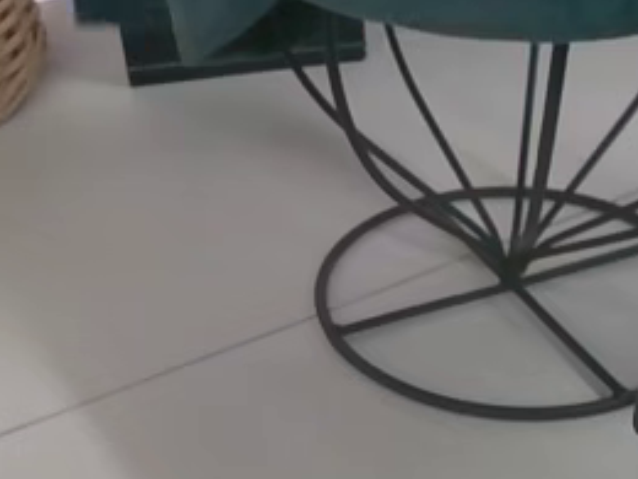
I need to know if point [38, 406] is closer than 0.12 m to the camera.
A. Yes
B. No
B

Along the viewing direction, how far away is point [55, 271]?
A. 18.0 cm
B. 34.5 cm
B

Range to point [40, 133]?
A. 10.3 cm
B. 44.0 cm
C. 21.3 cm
B

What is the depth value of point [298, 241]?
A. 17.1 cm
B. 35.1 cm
B

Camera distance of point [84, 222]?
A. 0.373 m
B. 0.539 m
A

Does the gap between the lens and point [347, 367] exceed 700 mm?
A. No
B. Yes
A

